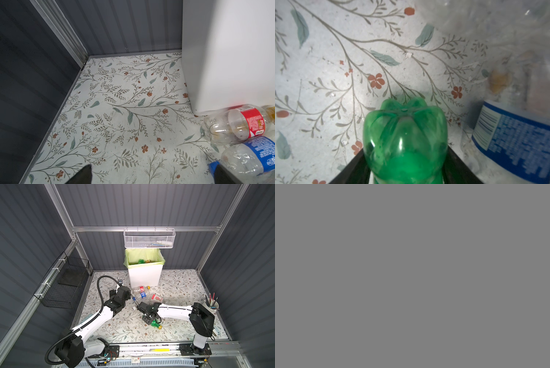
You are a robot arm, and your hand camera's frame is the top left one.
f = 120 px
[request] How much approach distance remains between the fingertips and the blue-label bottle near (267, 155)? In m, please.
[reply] Roughly 0.082 m ahead of the tips.
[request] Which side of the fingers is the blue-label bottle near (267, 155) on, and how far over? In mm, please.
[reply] About 193 mm to the right, I think.
